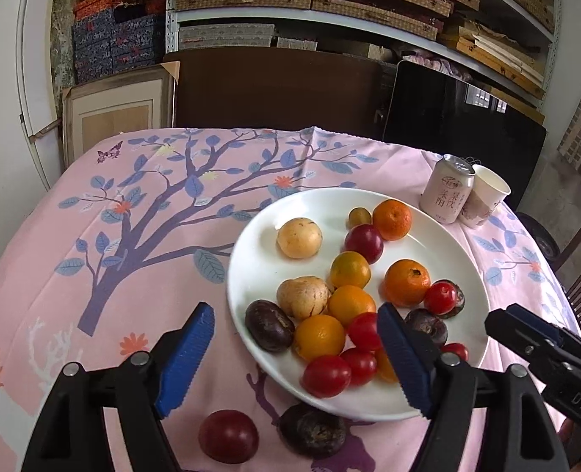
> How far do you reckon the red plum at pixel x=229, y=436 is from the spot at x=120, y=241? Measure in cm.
About 24.0 cm apart.
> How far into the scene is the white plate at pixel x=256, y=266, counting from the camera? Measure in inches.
9.2 in.
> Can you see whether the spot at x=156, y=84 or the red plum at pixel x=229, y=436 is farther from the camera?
The spot at x=156, y=84 is more distant.
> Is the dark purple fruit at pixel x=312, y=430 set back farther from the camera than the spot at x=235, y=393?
no
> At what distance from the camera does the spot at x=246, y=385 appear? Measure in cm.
Somewhere near 16.9 cm.
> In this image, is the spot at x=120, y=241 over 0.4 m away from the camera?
no
